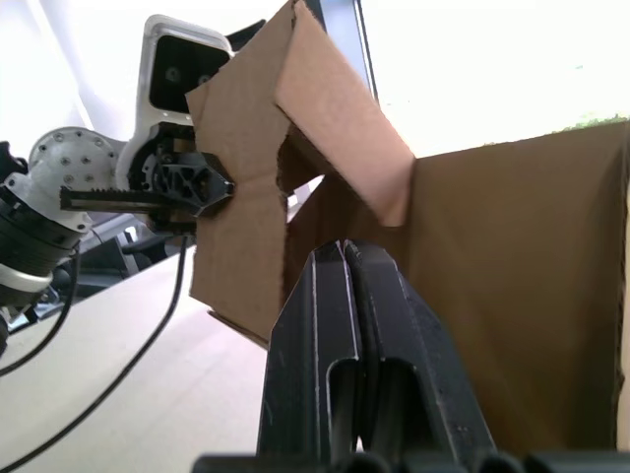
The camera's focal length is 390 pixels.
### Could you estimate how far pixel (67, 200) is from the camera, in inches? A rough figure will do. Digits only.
7

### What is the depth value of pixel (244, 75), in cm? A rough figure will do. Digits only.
13

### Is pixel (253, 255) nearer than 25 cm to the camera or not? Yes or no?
Yes

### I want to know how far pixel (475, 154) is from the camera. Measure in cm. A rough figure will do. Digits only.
10

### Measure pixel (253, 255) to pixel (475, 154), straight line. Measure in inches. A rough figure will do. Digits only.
3

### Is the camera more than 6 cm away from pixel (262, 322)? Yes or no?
Yes

